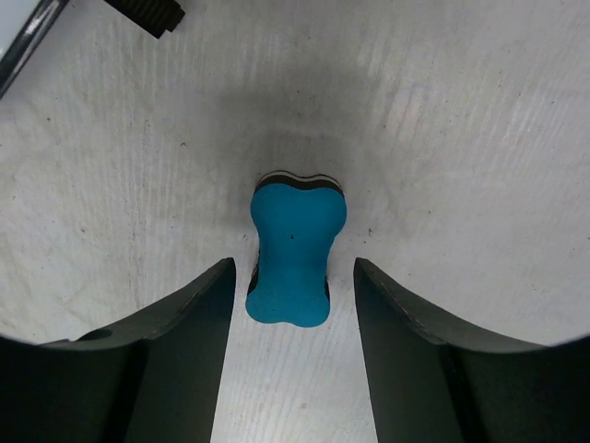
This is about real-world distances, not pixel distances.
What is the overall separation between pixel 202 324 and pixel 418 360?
5.8 cm

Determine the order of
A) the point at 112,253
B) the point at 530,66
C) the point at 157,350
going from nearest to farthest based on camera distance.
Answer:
the point at 157,350
the point at 530,66
the point at 112,253

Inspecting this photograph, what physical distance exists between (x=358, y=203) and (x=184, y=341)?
10.5 centimetres

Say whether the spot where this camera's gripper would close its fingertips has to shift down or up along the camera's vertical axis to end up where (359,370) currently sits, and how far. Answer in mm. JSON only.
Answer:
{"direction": "down", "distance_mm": 69}

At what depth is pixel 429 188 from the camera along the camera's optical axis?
0.532 feet

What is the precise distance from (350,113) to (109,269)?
145 millimetres

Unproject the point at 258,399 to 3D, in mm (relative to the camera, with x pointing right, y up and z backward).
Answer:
(-25, -111, -229)

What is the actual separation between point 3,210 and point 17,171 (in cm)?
2.5

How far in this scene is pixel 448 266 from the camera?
180 mm

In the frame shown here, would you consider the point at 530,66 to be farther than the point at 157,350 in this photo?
Yes

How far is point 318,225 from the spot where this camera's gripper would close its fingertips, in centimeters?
2.0

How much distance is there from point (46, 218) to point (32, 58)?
73 millimetres

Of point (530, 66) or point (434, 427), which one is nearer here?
point (434, 427)

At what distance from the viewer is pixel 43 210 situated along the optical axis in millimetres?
173

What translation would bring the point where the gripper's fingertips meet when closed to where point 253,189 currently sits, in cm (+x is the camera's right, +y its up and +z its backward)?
(-1.9, 3.4, -1.6)

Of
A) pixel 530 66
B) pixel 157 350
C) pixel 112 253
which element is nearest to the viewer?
pixel 157 350

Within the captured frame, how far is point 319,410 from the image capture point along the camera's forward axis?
0.761ft

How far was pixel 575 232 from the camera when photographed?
6.69 inches

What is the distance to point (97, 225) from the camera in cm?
17.6

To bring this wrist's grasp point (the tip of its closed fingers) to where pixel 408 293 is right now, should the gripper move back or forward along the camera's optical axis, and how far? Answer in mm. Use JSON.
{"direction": "back", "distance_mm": 43}

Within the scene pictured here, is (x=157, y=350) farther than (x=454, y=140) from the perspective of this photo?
No

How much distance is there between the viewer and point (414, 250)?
0.177 m

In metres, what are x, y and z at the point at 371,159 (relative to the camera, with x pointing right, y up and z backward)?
(0.032, 0.029, -0.157)

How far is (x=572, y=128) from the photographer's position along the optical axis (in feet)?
0.490

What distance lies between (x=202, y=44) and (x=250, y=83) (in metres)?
0.023

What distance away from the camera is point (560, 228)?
16.9 cm

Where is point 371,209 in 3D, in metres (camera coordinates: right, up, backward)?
(0.035, 0.008, -0.167)
